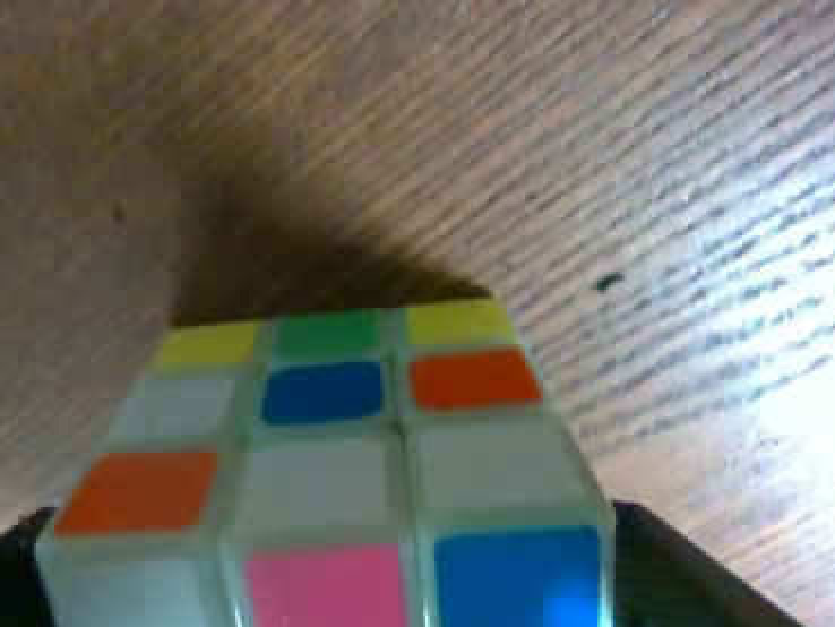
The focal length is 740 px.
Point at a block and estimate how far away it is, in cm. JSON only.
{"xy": [317, 562], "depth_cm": 6.9}
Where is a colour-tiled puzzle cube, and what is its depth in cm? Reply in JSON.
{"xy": [333, 521], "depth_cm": 7.1}
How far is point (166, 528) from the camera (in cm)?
7.2
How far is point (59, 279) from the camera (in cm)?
12.2
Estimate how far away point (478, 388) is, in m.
0.092
